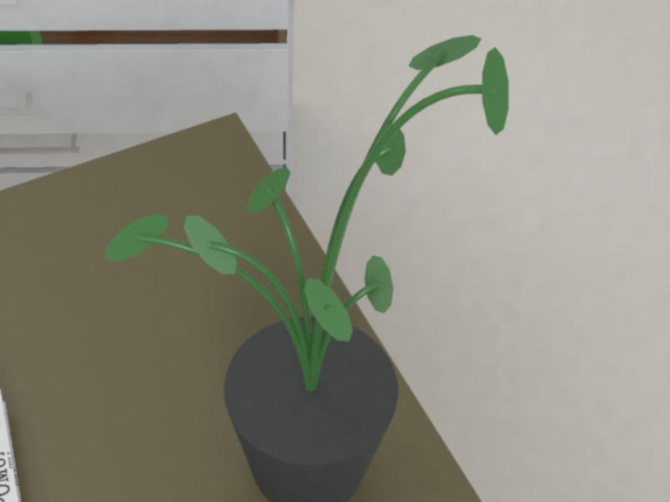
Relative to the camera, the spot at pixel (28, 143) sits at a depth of 1948 millimetres.
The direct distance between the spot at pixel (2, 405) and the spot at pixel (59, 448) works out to 46 millimetres.
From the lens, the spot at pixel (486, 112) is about 537 millimetres away.
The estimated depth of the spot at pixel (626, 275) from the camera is 2108 millimetres.
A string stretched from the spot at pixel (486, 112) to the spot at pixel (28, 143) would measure 1508 millimetres.
